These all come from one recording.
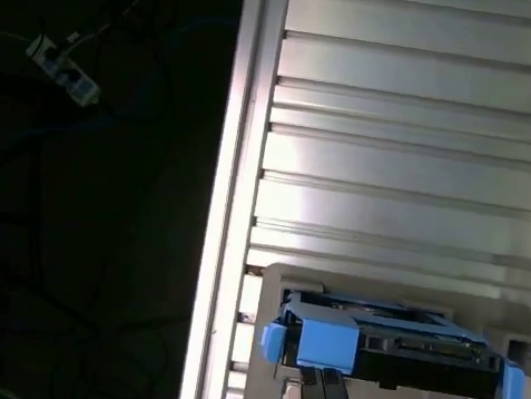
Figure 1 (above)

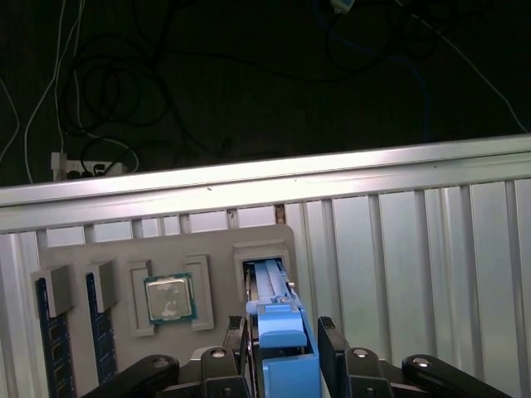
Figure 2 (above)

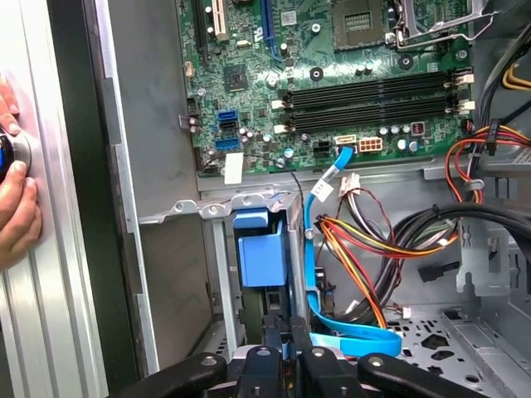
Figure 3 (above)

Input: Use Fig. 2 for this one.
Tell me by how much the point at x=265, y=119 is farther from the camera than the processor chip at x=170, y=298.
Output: ~842mm
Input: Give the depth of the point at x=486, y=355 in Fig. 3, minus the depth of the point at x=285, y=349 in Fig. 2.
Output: 117mm
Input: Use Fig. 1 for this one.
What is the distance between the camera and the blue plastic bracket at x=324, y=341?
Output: ~198mm
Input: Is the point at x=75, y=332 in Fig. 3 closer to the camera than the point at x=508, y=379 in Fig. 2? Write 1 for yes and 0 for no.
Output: 0
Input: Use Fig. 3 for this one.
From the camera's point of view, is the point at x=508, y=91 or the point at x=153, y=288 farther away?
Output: the point at x=508, y=91
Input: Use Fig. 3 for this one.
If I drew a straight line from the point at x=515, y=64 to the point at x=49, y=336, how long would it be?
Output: ~549mm
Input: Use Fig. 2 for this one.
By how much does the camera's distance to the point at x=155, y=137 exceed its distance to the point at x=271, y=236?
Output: ~825mm
